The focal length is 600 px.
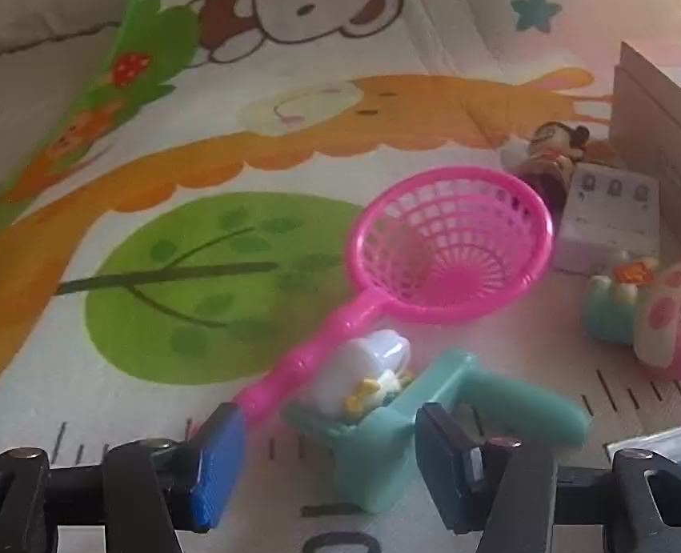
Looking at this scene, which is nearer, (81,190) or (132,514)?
(132,514)

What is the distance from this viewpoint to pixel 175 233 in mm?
307

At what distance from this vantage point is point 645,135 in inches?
11.54

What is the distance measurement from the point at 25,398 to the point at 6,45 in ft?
3.909

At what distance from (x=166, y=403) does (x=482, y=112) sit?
29.6 centimetres

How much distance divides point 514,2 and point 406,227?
36.9 centimetres

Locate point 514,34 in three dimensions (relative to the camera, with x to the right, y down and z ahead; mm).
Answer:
(158, -218, 494)

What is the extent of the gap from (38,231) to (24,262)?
0.041 metres

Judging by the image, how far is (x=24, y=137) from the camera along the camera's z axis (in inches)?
26.16

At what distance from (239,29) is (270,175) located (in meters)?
0.365

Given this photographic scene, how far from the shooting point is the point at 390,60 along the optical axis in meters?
0.532

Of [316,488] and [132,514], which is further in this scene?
[316,488]

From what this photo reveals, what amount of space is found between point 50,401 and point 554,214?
241 mm

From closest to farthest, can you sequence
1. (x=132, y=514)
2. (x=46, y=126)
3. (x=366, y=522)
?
(x=132, y=514)
(x=366, y=522)
(x=46, y=126)

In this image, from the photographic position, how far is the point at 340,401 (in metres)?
0.175

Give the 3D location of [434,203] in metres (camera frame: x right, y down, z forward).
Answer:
(0.037, -0.029, 0.234)

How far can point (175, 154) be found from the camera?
383mm

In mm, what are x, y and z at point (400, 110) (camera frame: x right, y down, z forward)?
(43, -118, 414)

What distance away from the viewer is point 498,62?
19.49 inches

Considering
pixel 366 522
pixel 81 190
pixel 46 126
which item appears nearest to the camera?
pixel 366 522

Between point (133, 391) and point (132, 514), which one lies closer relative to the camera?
point (132, 514)

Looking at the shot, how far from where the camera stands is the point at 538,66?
0.478 metres

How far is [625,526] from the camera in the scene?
0.251ft
